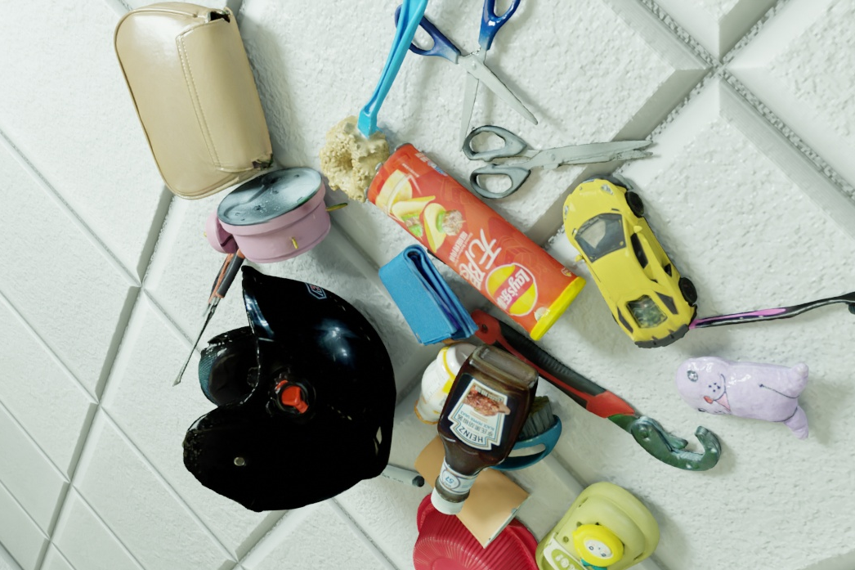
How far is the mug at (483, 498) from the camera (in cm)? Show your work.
Endpoints: (426, 445), (509, 523)
True size ≈ 13.0 cm
Apparent size = √((509 − 426)² + (523 − 445)²) = 114 px
Focal length ≈ 750 px
Depth = focal length × true size / apparent size = 750 × 13.0 / 114 = 85.5 cm
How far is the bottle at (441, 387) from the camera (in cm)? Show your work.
Endpoints: (463, 342), (422, 422)
True size ≈ 9.7 cm
Apparent size = √((463 − 422)² + (422 − 342)²) = 90 px
Depth = focal length × true size / apparent size = 750 × 9.7 / 90 = 80.8 cm
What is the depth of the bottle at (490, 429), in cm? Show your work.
Endpoints: (510, 354), (440, 512)
True size ≈ 17.3 cm
Apparent size = √((510 − 440)² + (512 − 354)²) = 173 px
Depth = focal length × true size / apparent size = 750 × 17.3 / 173 = 75.0 cm
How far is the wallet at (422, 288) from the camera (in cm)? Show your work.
Endpoints: (404, 248), (466, 338)
True size ≈ 11.0 cm
Apparent size = √((466 − 404)² + (338 − 248)²) = 109 px
Depth = focal length × true size / apparent size = 750 × 11.0 / 109 = 75.7 cm
